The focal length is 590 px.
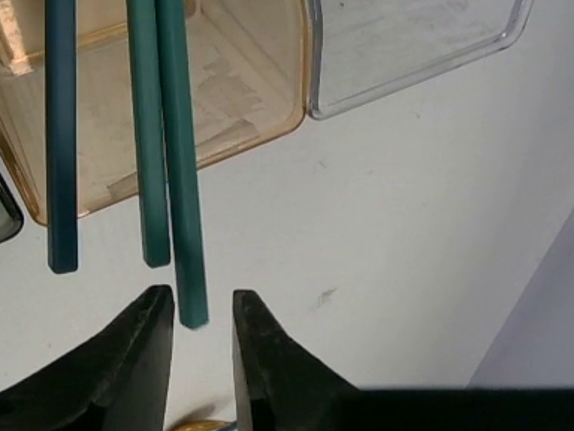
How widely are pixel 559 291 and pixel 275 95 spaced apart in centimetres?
55.2

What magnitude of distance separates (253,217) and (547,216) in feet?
1.041

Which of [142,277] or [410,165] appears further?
[410,165]

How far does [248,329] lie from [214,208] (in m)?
0.172

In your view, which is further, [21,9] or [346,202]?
[346,202]

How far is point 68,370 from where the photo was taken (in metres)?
0.086

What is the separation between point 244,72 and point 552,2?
0.205 metres

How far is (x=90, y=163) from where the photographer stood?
0.151 meters

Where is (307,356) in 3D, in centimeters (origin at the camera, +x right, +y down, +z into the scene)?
(0.3, 2.3, 9.6)

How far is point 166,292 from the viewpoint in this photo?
0.463ft

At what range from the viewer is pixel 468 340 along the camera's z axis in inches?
25.77

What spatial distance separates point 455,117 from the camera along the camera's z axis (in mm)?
334

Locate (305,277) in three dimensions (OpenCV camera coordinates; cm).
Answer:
(1.1, 3.9, 36.8)

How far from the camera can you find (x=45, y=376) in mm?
84

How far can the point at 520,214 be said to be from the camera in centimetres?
48.0

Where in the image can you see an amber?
(245, 44)

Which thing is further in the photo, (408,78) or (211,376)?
(211,376)

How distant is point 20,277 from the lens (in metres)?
0.240
